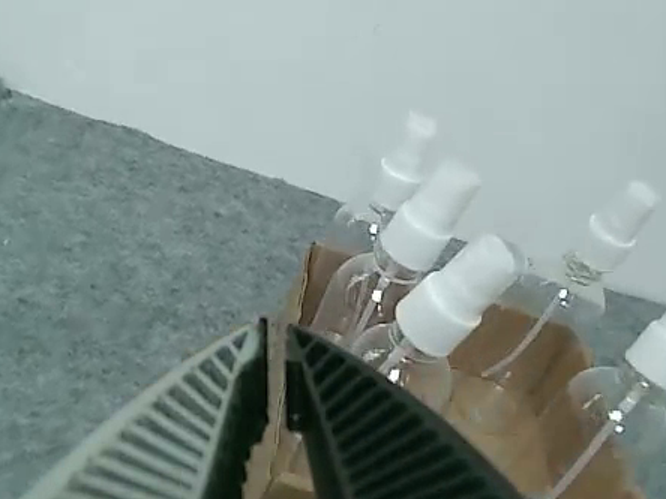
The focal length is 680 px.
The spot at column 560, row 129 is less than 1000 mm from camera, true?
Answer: Yes.
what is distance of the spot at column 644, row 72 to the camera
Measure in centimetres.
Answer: The depth is 51.6 cm.
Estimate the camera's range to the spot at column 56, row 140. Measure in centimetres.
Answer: It's about 50.9 cm away.
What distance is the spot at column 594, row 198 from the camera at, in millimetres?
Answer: I'd estimate 586 mm.
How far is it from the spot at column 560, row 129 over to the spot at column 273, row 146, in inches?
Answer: 9.5 in or so.
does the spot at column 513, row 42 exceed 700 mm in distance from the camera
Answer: No.
